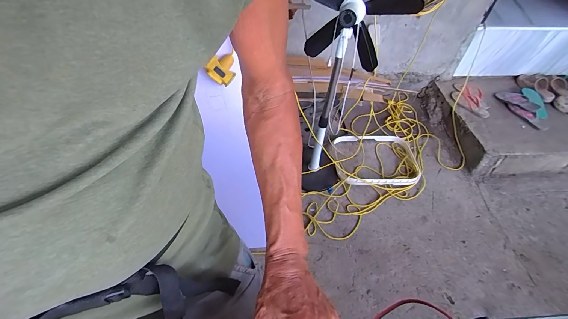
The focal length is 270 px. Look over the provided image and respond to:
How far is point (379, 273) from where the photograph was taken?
1.141 m

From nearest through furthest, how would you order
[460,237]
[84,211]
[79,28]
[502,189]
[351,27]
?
[79,28], [84,211], [351,27], [460,237], [502,189]

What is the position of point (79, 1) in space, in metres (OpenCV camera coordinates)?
(-0.104, -0.080, 0.138)

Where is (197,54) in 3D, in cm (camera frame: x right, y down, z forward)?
(-6.9, -8.3, 21.5)

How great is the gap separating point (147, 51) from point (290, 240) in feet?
0.808

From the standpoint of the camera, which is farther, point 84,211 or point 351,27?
point 351,27

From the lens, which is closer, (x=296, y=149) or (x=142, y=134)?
(x=142, y=134)

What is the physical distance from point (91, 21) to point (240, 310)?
0.450 metres

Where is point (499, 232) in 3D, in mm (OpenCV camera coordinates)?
(1023, 348, 1287)

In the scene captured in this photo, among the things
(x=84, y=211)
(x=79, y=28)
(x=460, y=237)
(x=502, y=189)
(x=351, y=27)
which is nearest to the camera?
(x=79, y=28)

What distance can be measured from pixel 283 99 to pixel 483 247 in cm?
134.8

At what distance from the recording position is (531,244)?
127.5 cm

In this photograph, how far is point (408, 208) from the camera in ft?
4.370

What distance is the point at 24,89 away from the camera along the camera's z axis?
0.488 feet

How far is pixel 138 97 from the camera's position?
204 mm

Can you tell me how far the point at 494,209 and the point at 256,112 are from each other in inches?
59.63

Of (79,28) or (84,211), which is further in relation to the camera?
(84,211)

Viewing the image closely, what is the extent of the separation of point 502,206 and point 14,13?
1.772 m

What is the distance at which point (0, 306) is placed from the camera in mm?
200

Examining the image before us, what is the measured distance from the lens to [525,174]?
151.5 cm

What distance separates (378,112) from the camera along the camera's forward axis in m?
1.724

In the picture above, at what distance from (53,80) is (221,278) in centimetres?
33.6

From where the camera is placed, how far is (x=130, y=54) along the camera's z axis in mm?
170
